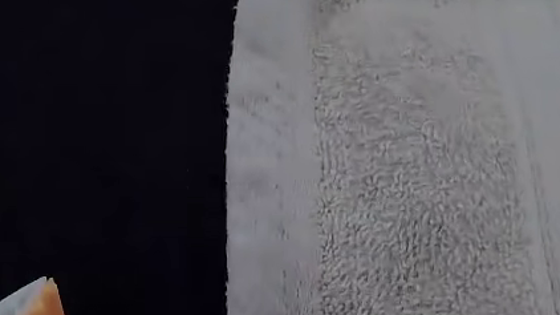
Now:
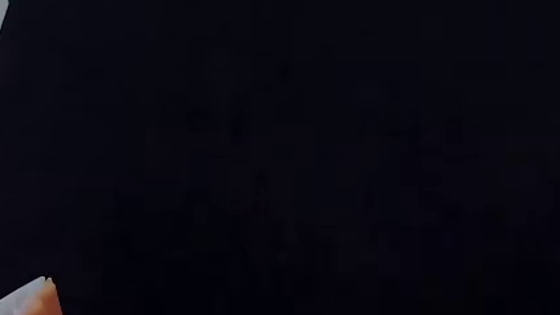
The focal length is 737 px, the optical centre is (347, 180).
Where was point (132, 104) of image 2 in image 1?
out of view
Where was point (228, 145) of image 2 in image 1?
out of view
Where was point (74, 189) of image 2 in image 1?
out of view
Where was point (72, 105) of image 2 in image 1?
out of view
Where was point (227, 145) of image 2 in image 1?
out of view
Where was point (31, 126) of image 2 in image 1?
out of view
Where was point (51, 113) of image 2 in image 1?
out of view
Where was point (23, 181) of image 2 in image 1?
out of view
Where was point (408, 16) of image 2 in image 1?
[122, 154]
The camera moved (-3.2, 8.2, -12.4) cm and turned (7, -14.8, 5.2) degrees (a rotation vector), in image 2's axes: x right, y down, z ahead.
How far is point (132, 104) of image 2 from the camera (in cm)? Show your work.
In image 1: out of view, so can't triangulate
Depth ≈ 28.1 cm
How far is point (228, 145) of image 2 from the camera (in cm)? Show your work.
In image 1: out of view, so can't triangulate
Depth ≈ 26.4 cm
